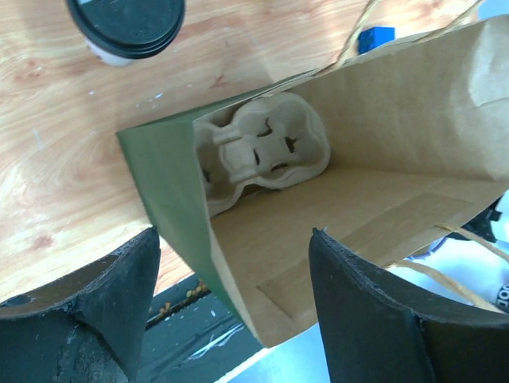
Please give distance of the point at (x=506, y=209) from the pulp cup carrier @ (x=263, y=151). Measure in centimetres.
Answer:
It's about 30.1 cm.
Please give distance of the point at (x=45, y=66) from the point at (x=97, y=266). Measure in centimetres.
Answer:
It's about 31.7 cm.
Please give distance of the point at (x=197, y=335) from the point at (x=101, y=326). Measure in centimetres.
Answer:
It's about 38.9 cm.
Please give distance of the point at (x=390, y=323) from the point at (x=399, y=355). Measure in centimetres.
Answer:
It's about 0.6 cm.
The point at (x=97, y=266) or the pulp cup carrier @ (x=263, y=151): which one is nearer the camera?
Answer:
The point at (x=97, y=266), it seems.
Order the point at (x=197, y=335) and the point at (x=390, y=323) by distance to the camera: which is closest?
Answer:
That's the point at (x=390, y=323).
